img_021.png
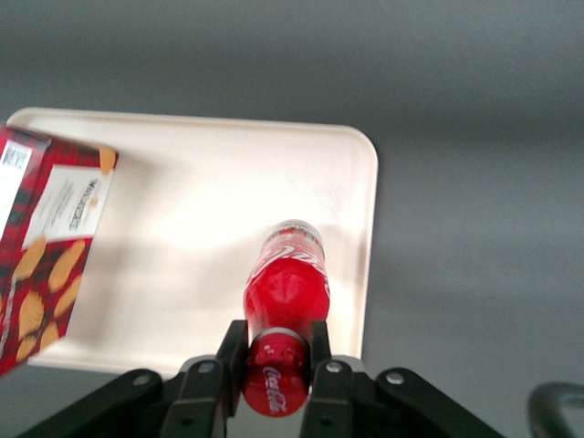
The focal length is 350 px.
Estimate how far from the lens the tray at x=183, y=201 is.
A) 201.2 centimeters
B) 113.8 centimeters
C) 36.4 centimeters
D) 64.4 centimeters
C
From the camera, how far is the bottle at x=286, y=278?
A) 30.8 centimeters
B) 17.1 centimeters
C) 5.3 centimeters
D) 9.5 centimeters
B
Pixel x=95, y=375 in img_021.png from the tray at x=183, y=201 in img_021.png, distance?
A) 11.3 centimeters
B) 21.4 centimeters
B
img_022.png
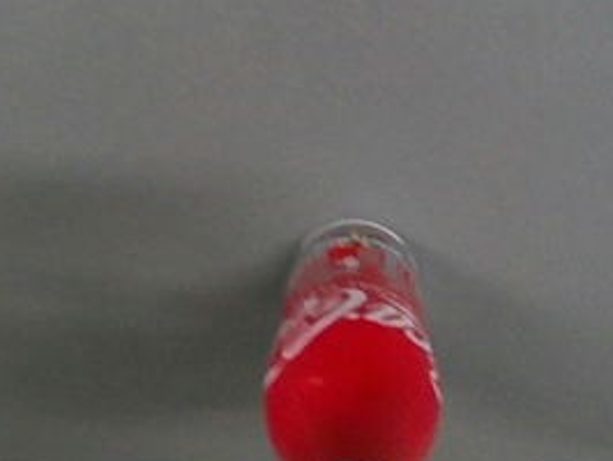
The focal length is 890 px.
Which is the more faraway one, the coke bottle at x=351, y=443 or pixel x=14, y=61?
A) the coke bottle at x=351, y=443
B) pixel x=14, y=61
B
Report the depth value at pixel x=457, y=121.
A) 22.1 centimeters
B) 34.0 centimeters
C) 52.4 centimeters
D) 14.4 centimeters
B
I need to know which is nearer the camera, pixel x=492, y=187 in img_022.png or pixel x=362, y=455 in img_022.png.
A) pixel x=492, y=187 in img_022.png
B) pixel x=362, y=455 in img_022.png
B
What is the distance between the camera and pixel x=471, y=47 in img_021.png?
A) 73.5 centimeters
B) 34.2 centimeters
B
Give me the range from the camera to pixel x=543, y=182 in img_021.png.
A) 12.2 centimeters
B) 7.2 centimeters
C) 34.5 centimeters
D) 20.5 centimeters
C
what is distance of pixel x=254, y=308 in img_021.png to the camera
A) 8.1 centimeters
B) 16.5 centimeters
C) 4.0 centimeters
B
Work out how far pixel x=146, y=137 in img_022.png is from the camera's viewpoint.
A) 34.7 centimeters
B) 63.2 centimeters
A
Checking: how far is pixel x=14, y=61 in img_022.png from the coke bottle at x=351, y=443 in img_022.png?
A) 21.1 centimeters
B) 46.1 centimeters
A
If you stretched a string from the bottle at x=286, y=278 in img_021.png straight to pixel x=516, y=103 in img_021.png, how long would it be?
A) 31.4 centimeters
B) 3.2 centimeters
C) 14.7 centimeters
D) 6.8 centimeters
A
